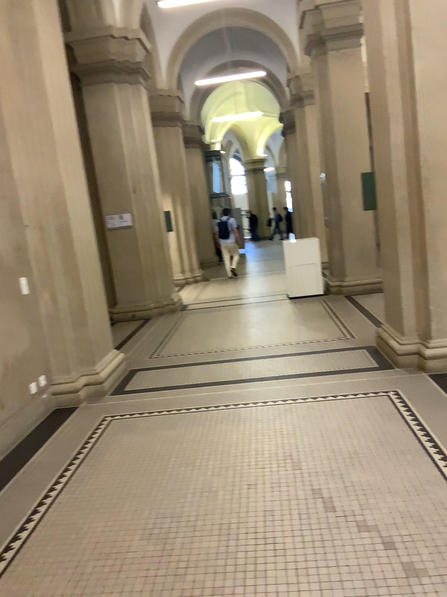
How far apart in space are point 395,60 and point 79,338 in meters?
3.74

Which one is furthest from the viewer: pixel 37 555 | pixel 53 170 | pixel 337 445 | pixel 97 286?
pixel 97 286

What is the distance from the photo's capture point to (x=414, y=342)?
14.6 feet

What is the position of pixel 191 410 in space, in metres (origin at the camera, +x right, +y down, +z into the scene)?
(-0.26, 0.98, 4.13)

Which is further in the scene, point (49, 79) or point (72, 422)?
point (49, 79)

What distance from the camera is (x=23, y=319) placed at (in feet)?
13.6

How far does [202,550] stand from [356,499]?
844mm

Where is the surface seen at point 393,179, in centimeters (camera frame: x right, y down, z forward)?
(149, -98, 434)

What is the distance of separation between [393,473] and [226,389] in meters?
1.93

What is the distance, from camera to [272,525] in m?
2.48

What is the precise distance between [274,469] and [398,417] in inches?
41.7

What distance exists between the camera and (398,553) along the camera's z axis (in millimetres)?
2182

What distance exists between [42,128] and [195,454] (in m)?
3.15

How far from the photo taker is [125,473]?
3164mm

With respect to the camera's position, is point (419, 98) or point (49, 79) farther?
point (49, 79)

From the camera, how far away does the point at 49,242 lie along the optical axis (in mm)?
4512

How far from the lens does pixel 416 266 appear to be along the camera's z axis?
14.4ft

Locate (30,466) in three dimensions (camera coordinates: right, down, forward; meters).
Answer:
(-1.32, 1.20, 3.42)

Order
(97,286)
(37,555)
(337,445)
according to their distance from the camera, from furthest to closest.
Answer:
(97,286) > (337,445) > (37,555)

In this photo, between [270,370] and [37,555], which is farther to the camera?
[270,370]

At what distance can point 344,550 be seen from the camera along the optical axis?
2.24m

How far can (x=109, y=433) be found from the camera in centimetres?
383

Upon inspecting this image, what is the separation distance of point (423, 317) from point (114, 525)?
3131 millimetres
